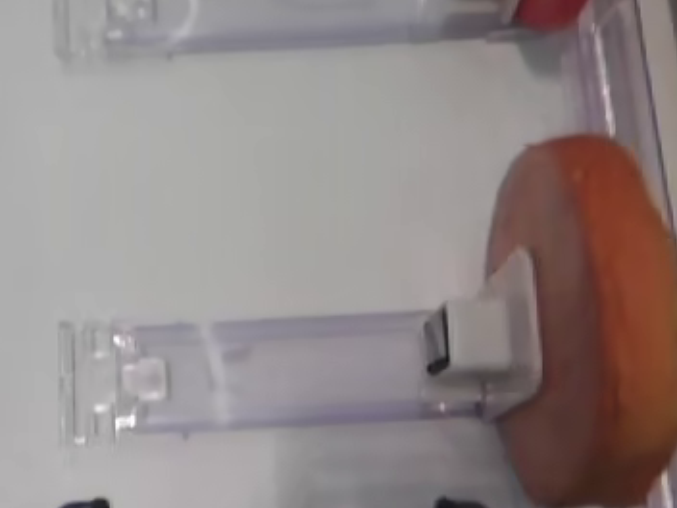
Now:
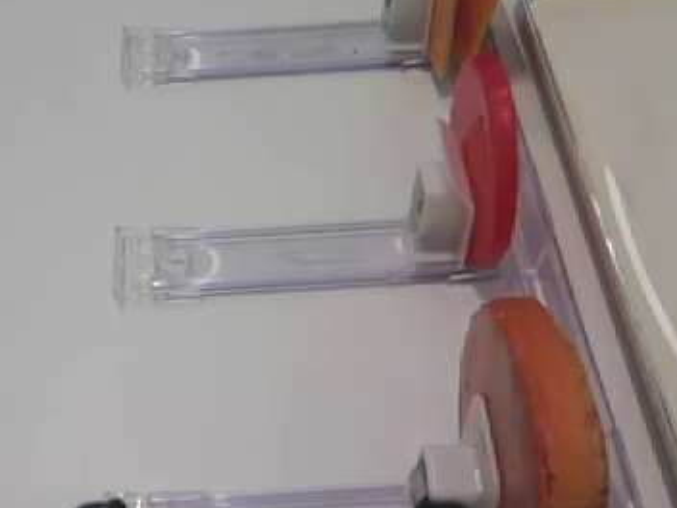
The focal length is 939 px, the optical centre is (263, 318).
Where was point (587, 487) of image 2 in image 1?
[663, 424]
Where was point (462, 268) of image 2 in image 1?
[507, 24]
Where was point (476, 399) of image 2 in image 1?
[520, 252]
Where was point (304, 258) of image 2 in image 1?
[304, 0]
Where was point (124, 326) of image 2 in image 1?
[73, 92]
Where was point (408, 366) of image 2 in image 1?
[428, 159]
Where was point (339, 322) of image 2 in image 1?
[345, 95]
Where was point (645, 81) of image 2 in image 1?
out of view
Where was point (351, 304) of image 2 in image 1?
[361, 70]
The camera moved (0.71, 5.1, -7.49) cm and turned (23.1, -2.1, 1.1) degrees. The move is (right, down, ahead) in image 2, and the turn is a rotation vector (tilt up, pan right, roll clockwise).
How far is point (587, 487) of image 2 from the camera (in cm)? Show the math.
Match in image 1: (663, 424)
Lens distortion: small
Corrected for the turn = (663, 424) rotated by (-23.1, 2.1, -1.1) degrees = (771, 846)
Shift in y = 846 - 487 = 359 px
Pixels from centre = 846 - 318 = 528 px
Depth = (focal length * move down - pixels from centre * move ahead) / shift = (939 * 5.1 - 528 * (-7.49)) / 359 = (4788.9 - (-3954.72)) / 359 = 8743.62 / 359 = 24.4 cm
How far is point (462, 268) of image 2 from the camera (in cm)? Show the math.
Match in image 1: (507, 24)
Lens distortion: small
Corrected for the turn = (507, 24) rotated by (-23.1, 2.1, -1.1) degrees = (531, 406)
Shift in y = 406 - 268 = 138 px
Pixels from centre = 406 - 318 = 88 px
Depth = (focal length * move down - pixels from centre * move ahead) / shift = (939 * 5.1 - 88 * (-7.49)) / 138 = (4788.9 - (-659.12)) / 138 = 5448.02 / 138 = 39.5 cm
